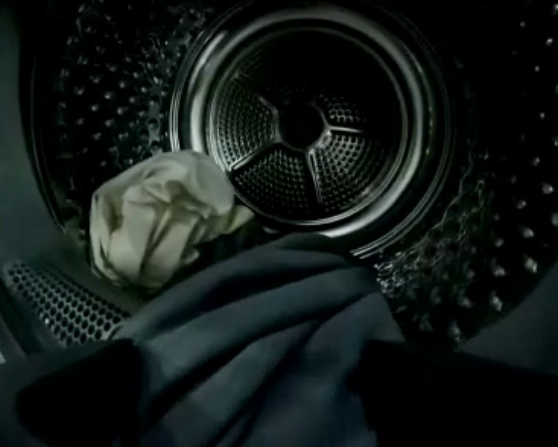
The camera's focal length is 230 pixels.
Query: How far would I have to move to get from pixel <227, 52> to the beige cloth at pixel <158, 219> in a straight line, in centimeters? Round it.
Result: 44
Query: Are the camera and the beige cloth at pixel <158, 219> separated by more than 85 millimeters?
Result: Yes.
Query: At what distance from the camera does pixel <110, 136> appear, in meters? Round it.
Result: 0.32
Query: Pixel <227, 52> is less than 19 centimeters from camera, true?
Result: No.
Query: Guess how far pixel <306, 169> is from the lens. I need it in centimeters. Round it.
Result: 48
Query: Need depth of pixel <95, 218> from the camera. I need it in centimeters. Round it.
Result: 20
